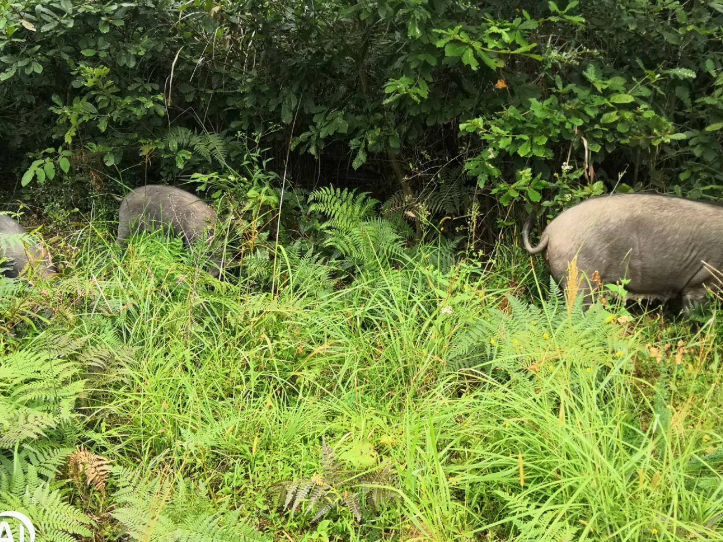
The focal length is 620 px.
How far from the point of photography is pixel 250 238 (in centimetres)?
406

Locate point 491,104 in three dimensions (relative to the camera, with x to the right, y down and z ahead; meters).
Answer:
(0.83, -1.06, 3.95)

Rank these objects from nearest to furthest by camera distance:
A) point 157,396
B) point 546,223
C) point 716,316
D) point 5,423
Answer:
1. point 5,423
2. point 157,396
3. point 716,316
4. point 546,223

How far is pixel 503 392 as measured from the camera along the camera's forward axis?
8.98 feet

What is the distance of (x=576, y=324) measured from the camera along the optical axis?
113 inches

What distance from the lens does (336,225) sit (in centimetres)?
404

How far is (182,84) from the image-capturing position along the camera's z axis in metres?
4.74

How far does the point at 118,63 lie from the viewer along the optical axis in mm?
4540

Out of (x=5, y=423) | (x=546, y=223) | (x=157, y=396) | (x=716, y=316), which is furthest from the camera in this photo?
(x=546, y=223)

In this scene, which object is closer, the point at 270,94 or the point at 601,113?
the point at 601,113

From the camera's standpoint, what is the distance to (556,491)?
2212 mm

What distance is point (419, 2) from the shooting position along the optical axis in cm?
347

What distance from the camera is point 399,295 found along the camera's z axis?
3512 mm

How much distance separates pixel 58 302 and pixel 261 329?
108 cm

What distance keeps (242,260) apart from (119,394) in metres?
1.15

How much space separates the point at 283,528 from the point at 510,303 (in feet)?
5.18

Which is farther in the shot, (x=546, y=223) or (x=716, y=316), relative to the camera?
(x=546, y=223)

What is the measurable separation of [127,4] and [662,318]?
418 centimetres

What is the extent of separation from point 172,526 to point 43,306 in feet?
5.43

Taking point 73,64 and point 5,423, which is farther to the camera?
point 73,64

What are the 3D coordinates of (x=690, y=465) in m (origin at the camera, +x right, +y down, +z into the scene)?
(1.28, 0.76, 2.33)

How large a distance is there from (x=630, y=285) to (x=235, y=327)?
230 centimetres

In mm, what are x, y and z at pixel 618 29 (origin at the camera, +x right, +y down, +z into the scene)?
(1605, -1507, 3851)
